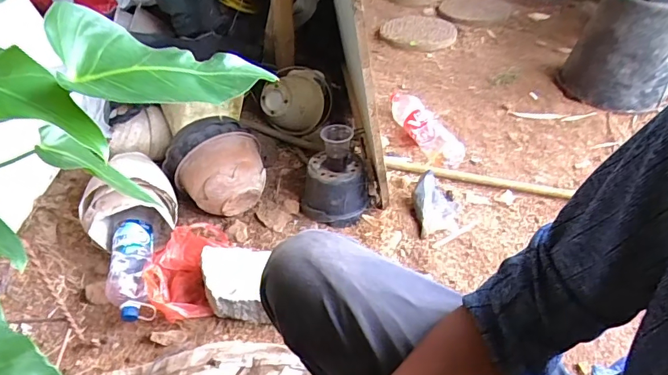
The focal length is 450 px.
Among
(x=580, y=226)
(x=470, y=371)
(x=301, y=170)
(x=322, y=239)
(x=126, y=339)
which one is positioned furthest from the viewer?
(x=301, y=170)

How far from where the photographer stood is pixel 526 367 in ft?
1.241

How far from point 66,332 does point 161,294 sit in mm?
204

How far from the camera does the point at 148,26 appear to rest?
1498mm

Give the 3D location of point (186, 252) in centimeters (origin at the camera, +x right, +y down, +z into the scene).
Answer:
(-33.9, 15.0, 104.7)

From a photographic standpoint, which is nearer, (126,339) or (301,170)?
(126,339)

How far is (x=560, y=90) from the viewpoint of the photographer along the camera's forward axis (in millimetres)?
1465

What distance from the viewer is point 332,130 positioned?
3.349ft

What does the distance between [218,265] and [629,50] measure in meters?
1.244

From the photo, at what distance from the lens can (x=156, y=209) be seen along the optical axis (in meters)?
1.016

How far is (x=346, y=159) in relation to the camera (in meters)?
1.086

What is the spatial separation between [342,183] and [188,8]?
0.831 metres

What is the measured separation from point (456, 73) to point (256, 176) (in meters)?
0.879

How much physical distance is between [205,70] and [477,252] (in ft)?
2.639

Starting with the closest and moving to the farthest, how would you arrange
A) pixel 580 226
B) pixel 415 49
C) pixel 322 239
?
pixel 580 226
pixel 322 239
pixel 415 49

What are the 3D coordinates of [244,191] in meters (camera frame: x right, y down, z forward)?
(-0.207, 0.010, 1.051)

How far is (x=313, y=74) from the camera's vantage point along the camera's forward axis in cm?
140.7

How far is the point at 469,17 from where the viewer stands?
189.5 cm

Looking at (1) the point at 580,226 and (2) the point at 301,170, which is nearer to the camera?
(1) the point at 580,226

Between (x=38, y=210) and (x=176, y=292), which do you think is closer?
(x=176, y=292)

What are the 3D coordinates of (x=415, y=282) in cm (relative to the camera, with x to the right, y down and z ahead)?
(8.5, 9.9, 47.1)

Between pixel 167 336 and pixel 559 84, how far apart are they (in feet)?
4.494

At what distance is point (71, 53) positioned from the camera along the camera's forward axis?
374 mm
